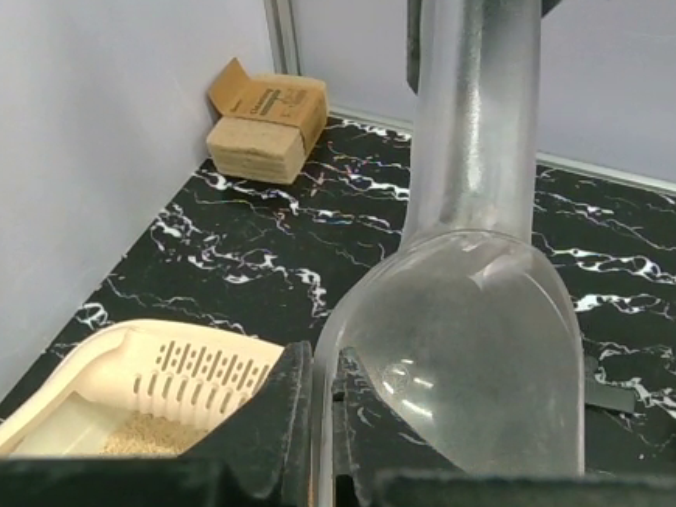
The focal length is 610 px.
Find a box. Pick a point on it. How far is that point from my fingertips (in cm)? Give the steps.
Where the fingertips would meet: at (320, 362), depth: about 14.9 cm
Box: at (266, 134), depth: about 69.8 cm
Forward = object depth - fingertip depth = 69.8 - 14.9 = 54.9 cm
Right of the fingertips: about -7.0 cm
Down from the fingertips: about -19.1 cm
Distance = sqrt(forward^2 + right^2 + down^2) = sqrt(54.9^2 + (-7.0)^2 + (-19.1)^2) = 58.5 cm
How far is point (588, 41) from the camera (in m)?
0.65
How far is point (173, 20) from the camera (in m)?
0.63
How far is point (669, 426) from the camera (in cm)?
50.0
